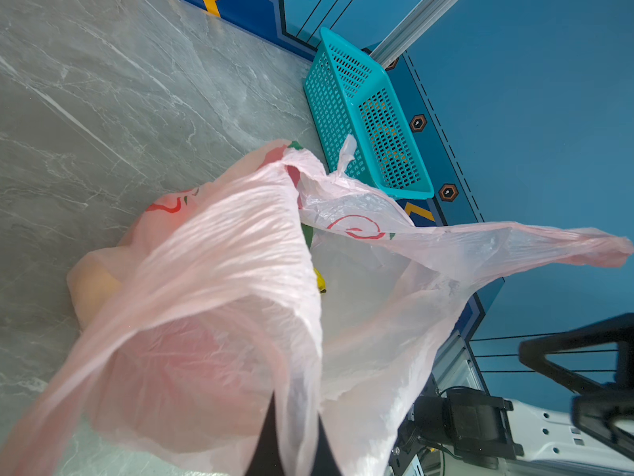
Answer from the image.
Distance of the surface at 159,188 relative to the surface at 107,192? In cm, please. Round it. approx. 5 centimeters
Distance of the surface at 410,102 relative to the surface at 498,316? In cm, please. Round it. approx. 55 centimeters
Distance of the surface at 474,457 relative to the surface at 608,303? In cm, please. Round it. approx. 41 centimeters
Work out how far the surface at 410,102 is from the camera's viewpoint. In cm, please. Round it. approx. 76 centimeters
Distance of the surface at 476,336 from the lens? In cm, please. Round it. approx. 72 centimeters
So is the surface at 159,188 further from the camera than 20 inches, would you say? no
